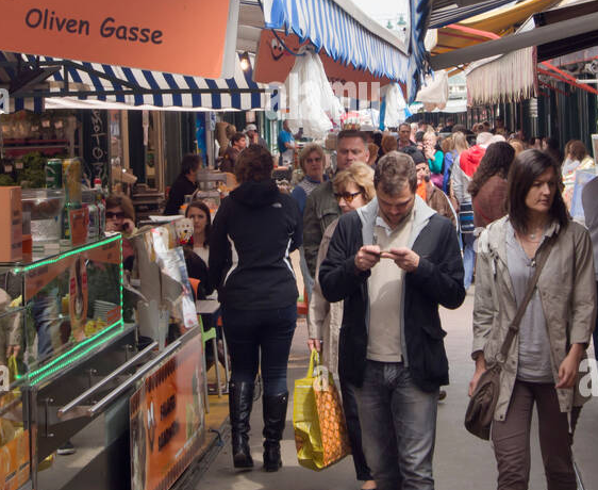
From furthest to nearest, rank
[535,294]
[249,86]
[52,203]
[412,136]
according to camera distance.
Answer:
[412,136] > [249,86] > [52,203] > [535,294]

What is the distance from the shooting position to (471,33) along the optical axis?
9908mm

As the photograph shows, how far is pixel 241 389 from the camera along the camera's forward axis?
715 centimetres

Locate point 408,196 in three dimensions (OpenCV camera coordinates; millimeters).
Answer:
(507, -226, 5032)

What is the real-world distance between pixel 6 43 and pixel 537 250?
2.69 metres

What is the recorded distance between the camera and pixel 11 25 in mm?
5148

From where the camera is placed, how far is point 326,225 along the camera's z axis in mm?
7267

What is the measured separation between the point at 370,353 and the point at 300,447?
126cm

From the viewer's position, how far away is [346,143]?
25.8 feet

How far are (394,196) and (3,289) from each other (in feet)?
5.86

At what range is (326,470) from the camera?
276 inches

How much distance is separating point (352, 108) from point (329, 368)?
53.3 feet

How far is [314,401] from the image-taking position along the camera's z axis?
6.03m

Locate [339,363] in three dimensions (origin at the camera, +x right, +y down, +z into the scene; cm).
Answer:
(19, 55, 512)

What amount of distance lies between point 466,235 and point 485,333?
10579mm

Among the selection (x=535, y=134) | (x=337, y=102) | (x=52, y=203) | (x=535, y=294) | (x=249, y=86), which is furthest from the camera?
(x=535, y=134)

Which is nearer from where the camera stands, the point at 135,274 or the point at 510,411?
the point at 510,411

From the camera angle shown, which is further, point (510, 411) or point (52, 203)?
point (52, 203)

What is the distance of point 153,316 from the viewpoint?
6659mm

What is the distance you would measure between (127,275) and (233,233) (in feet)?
2.63

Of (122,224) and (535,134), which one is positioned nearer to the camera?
(122,224)

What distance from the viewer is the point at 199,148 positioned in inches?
1017

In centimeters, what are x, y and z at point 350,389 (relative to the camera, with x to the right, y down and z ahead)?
(26, 73, 559)
